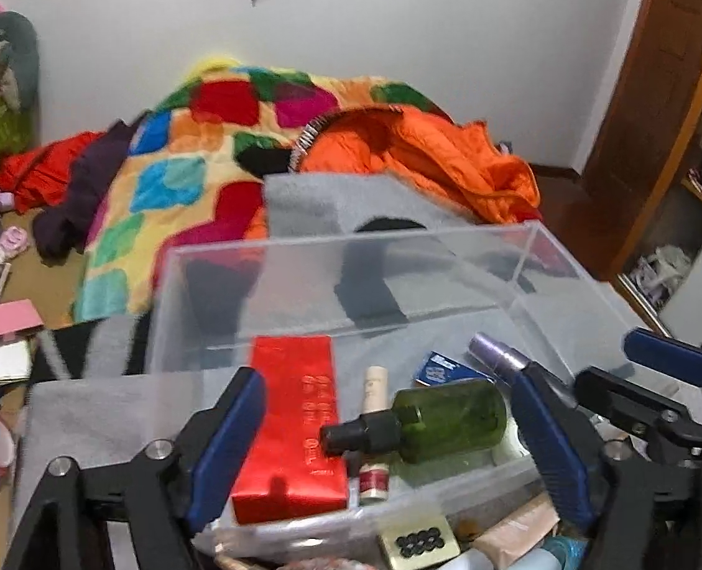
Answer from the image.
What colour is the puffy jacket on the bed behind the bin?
Orange

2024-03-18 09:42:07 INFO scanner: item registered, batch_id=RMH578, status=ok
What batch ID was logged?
RMH578

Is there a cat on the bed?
No

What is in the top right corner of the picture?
A brown wooden door

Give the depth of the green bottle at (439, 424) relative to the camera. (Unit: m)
0.17 m.

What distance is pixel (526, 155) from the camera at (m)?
2.08 m.

